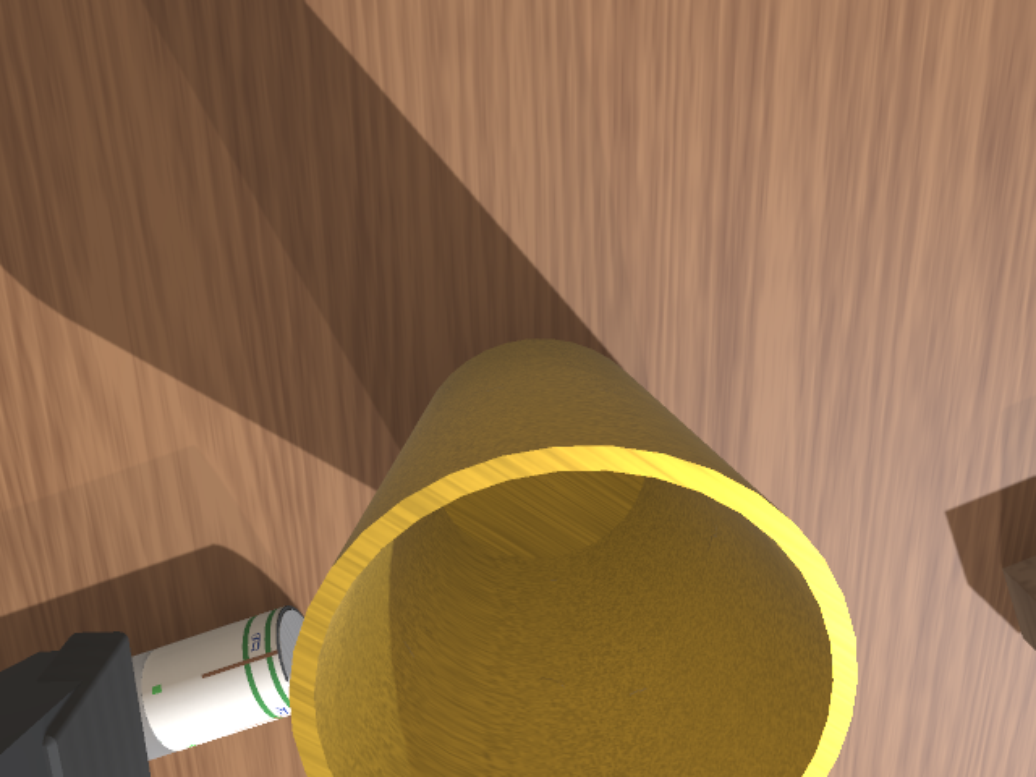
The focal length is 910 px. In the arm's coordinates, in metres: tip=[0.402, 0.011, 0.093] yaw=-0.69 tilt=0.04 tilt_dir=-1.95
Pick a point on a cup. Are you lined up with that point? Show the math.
Cup: at (570, 598)
Going straight down, the gripper lands at: (545, 380)
Gap right in the image ≈ 0.003 m
Gap up in the image ≈ -0.040 m
Image right, in the arm's axes = (cos(yaw), sin(yaw)) = (cos(-0.69), sin(-0.69)) = (0.771, -0.637)
Image up, in the arm's axes = (-sin(yaw), cos(yaw)) = (0.637, 0.771)
Move = gap right × image right + gap up × image up = 0.003 × (0.771, -0.637) + (-0.040) × (0.637, 0.771) = (-0.023, -0.033) m
Goal = tip + move = (0.402, 0.011) + (-0.023, -0.033) = (0.379, -0.022) m
Length of the move = √((-0.023)² + (-0.033)²) = 0.040 m
Lined up (within 0.02 m)? 0.040 ≥ 0.02, so no
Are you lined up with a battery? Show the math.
Battery: at (217, 682)
Going straight down, the gripper lands at: (545, 380)
Gap right in the image ≈ -0.065 m
Gap up in the image ≈ -0.055 m
Image right, in the arm's axes = (cos(yaw), sin(yaw)) = (cos(-0.69), sin(-0.69)) = (0.771, -0.637)
Image up, in the arm's axes = (-sin(yaw), cos(yaw)) = (0.637, 0.771)
Move = gap right × image right + gap up × image up = -0.065 × (0.771, -0.637) + (-0.055) × (0.637, 0.771) = (-0.085, -0.001) m
Goal = tip + move = (0.402, 0.011) + (-0.085, -0.001) = (0.317, 0.010) m
Length of the move = √((-0.085)² + (-0.001)²) = 0.085 m
Lined up (within 0.02 m)? 0.085 ≥ 0.02, so no
